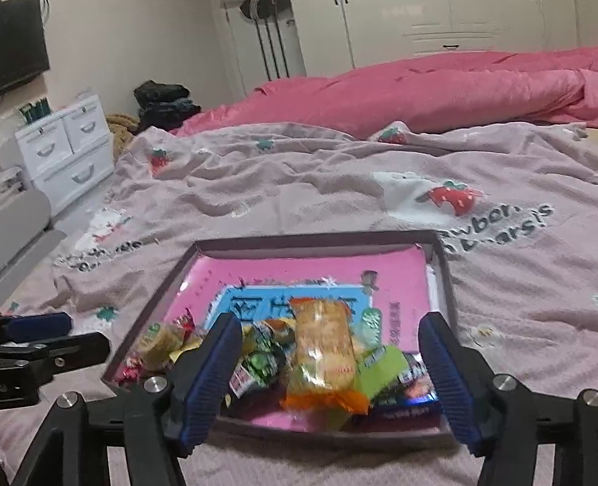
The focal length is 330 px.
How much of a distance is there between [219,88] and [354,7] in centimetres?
159.5

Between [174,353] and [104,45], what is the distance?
2270 mm

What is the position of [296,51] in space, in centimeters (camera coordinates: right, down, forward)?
(-6.3, -187.8, 283.2)

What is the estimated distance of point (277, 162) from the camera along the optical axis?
577 millimetres

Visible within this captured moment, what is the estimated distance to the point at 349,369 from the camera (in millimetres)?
184

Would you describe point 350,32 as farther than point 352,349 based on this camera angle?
Yes

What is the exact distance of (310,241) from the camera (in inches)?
14.87

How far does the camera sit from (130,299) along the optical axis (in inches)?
15.05

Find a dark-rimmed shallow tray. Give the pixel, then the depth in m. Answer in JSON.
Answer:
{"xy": [315, 241], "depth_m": 0.377}

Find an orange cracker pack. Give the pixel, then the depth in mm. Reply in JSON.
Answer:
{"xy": [323, 350], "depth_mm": 198}

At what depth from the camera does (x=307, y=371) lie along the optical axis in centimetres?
18.7

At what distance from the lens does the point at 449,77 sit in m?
0.68

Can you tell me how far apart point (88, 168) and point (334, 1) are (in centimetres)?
208.4

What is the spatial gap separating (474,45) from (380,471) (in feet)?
8.97

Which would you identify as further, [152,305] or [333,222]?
[333,222]

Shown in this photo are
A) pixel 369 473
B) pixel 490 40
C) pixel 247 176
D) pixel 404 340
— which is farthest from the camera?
pixel 490 40

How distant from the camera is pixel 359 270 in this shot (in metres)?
0.34

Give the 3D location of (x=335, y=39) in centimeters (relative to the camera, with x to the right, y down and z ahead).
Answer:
(25.2, -159.4, 220.4)

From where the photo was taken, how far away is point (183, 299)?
0.36 metres
